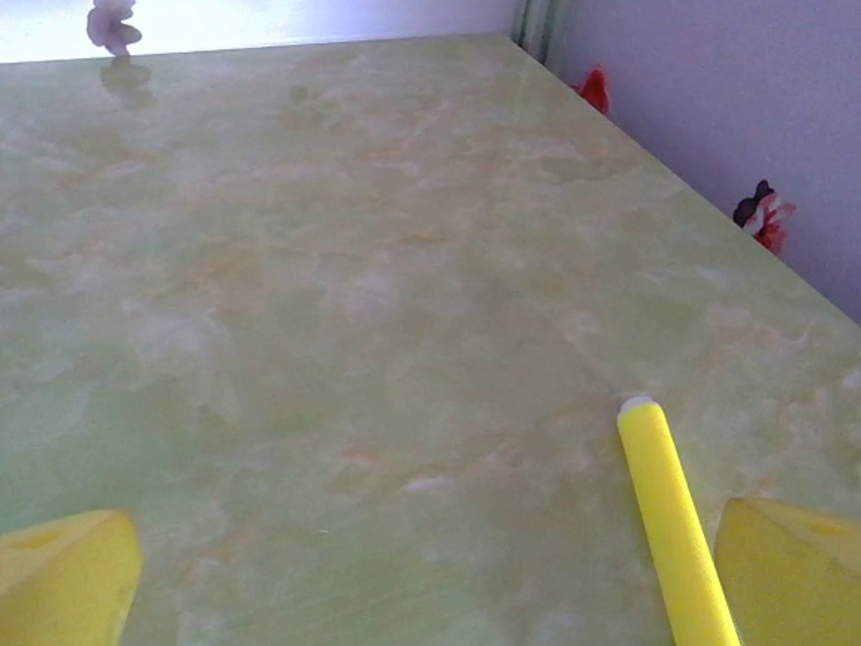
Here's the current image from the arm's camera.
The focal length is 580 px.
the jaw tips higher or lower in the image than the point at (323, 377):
Lower.
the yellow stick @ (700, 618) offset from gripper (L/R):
7.1 cm to the right.
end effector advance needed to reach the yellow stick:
3.2 cm.
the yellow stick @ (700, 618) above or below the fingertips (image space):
Below.
